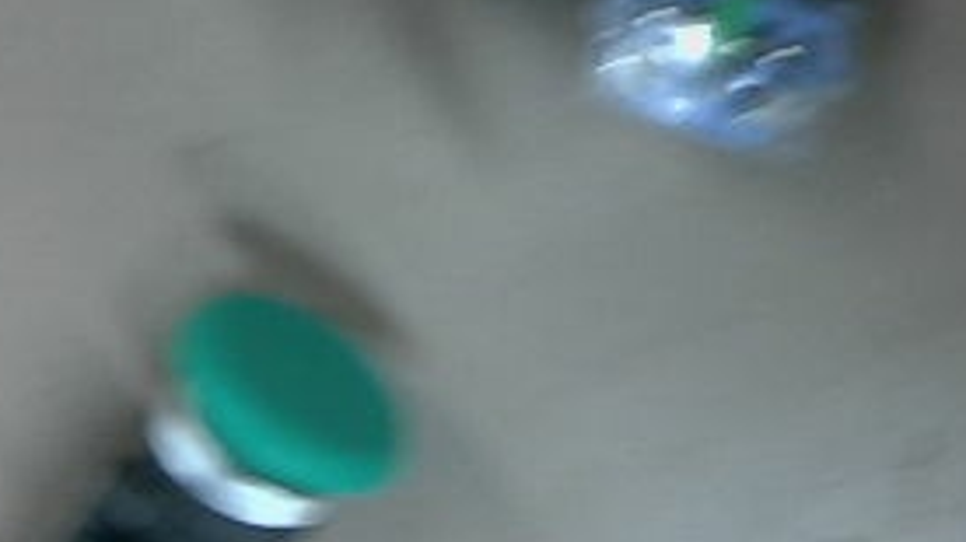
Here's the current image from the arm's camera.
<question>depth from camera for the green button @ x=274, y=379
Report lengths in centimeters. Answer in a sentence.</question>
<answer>The depth of the green button @ x=274, y=379 is 23.8 centimeters.</answer>
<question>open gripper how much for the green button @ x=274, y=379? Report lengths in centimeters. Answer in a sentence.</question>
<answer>Measured across, the green button @ x=274, y=379 comes to 3.7 centimeters.</answer>
